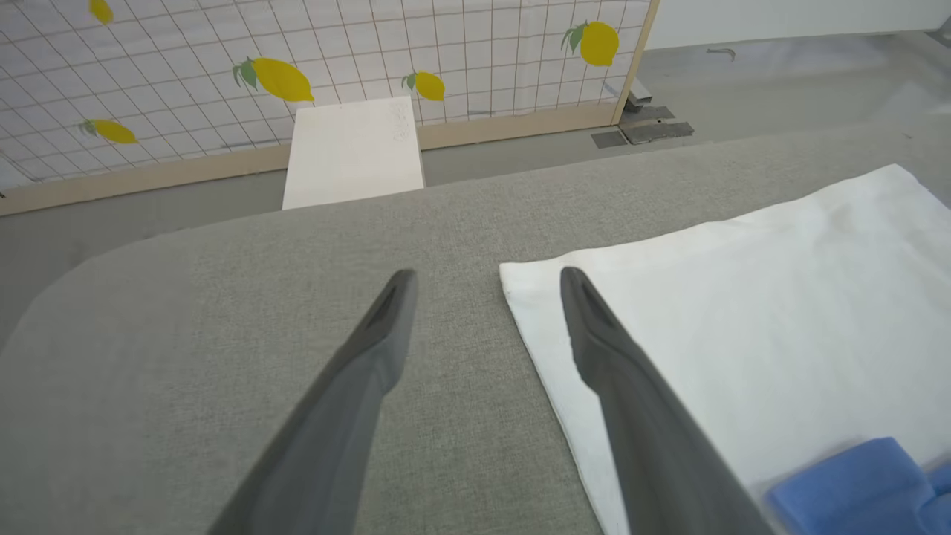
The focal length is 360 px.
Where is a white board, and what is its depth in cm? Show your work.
Position in the image: (353, 151)
Edges: (289, 159), (418, 141)
Span in pixels = √((418 - 289)² + (159 - 141)²) = 130 px
Real span ≈ 22.2 cm
Depth = focal length × real span / span in pixels = 360 × 22.2 / 130 = 61.5 cm
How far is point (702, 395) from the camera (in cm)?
17.9
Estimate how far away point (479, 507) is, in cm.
15.7
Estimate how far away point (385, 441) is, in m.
0.173
